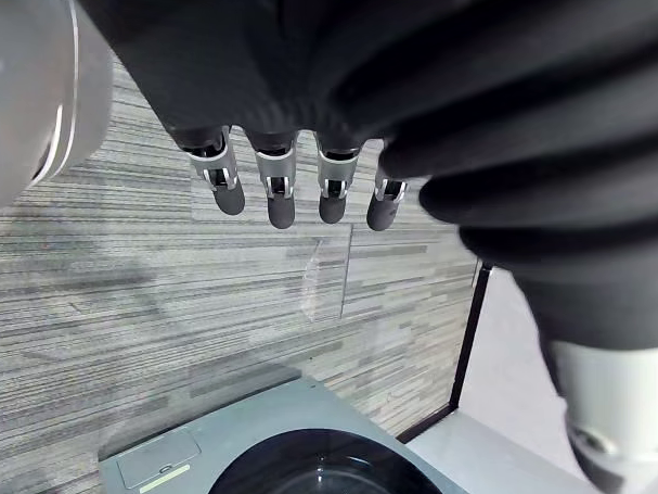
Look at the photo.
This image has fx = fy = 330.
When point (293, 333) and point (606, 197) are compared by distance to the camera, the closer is point (606, 197).
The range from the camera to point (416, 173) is 0.08 metres.
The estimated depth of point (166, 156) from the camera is 0.62 metres.
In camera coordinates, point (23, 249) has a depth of 0.53 metres.
